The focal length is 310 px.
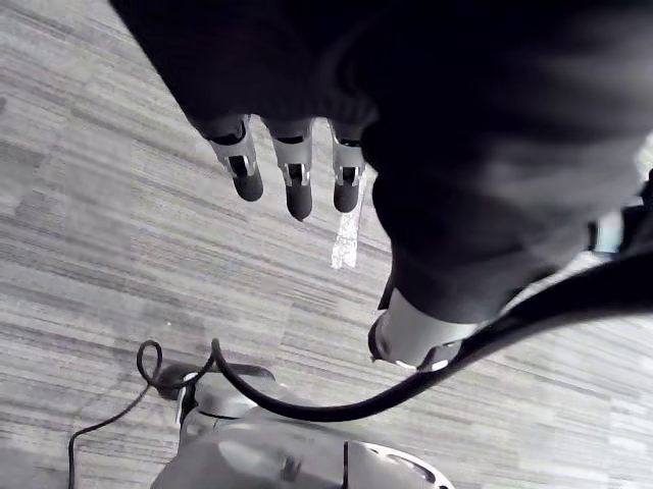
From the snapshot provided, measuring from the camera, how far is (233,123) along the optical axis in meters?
0.106

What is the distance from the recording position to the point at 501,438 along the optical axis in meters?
0.656

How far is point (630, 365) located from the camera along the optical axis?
2.666 feet

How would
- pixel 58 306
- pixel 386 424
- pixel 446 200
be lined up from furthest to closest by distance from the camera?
pixel 386 424
pixel 58 306
pixel 446 200

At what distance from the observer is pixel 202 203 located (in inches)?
21.20

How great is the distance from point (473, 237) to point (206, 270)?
52.9 centimetres

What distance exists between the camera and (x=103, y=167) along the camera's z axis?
496 millimetres

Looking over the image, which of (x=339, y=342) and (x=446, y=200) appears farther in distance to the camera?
(x=339, y=342)

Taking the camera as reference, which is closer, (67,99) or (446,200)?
(446,200)

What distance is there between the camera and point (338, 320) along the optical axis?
22.91 inches

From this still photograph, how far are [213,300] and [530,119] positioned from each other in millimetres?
545

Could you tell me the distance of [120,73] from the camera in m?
0.518

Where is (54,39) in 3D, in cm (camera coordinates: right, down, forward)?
(-46.1, -35.4, 49.1)

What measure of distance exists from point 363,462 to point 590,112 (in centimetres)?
16.8

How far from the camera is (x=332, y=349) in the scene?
0.570m

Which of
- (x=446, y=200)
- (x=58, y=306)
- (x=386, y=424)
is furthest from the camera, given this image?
(x=386, y=424)

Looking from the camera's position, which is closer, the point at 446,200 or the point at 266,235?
the point at 446,200

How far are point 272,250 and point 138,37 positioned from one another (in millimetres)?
508

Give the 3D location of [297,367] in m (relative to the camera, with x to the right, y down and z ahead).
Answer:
(-0.067, 0.203, 0.546)

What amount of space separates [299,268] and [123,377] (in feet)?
1.065

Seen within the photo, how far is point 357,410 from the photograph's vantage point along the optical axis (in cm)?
17.7

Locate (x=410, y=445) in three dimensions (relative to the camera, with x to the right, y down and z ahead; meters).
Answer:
(0.146, 0.371, 0.589)

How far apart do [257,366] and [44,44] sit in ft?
2.090
